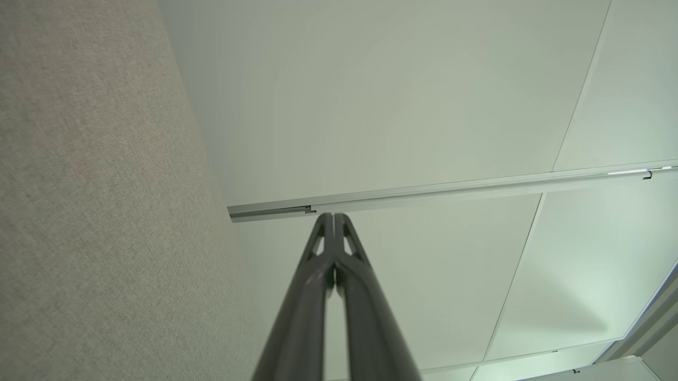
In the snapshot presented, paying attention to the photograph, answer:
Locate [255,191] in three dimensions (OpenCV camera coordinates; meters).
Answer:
(-0.231, -0.032, 0.714)

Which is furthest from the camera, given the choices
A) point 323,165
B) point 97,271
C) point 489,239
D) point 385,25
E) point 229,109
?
point 489,239

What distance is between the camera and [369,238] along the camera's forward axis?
2.540ft

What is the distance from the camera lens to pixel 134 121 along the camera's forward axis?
0.699 ft

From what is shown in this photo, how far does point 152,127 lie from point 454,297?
981 millimetres

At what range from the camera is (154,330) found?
0.205 m

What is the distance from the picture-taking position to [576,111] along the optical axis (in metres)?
0.628

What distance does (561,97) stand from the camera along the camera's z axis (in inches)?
24.05

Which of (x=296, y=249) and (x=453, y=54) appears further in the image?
(x=296, y=249)

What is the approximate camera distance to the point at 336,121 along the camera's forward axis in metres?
0.637

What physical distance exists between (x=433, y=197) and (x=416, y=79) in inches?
12.14

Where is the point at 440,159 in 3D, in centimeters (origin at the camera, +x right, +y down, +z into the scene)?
(26.8, -11.6, 68.5)

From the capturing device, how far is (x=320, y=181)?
71.5 cm

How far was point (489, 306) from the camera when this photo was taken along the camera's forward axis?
0.961m

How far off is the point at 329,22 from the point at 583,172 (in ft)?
2.588

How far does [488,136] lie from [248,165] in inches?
24.40

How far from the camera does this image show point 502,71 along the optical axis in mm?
586

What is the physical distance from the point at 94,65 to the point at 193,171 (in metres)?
0.145

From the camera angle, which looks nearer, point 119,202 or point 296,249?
point 119,202

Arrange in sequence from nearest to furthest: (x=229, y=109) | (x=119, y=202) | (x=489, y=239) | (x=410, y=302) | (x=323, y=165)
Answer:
(x=119, y=202), (x=229, y=109), (x=323, y=165), (x=489, y=239), (x=410, y=302)

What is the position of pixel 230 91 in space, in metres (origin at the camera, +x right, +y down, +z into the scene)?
(-0.246, -0.252, 0.583)

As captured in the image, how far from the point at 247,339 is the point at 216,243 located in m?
0.186
